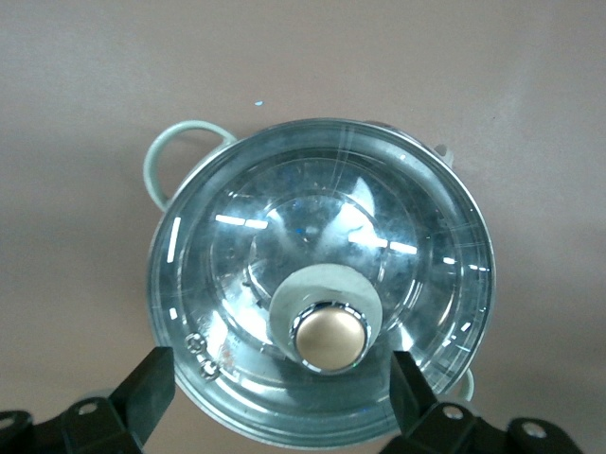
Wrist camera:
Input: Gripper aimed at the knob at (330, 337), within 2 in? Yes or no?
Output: Yes.
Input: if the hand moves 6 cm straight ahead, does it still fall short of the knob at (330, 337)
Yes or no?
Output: No.
